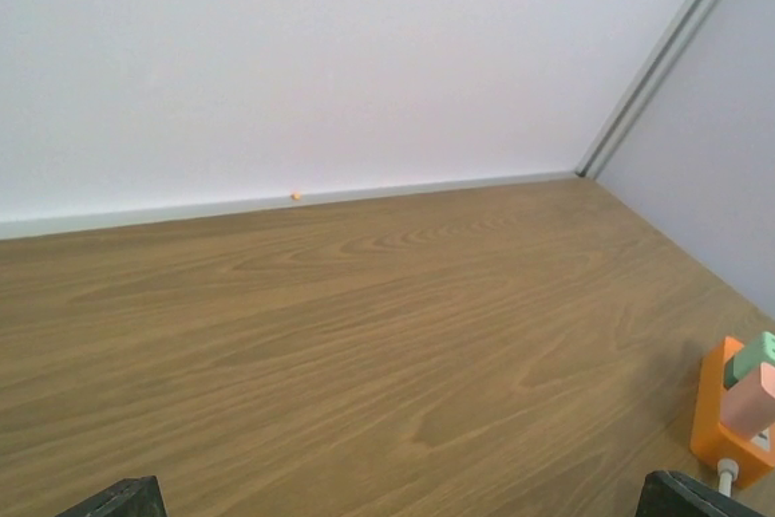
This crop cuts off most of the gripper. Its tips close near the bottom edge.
Input: Fingertips to the white plug near 727,468, what's the distance?
Output: About 38.2 centimeters.
Input: Which side of the fingers is the green plug near 768,348 on, and how far over?
Output: 28.8 centimeters to the right.
Input: What's the remaining forward stroke to the green plug near 768,348?
Output: About 28.4 centimeters.
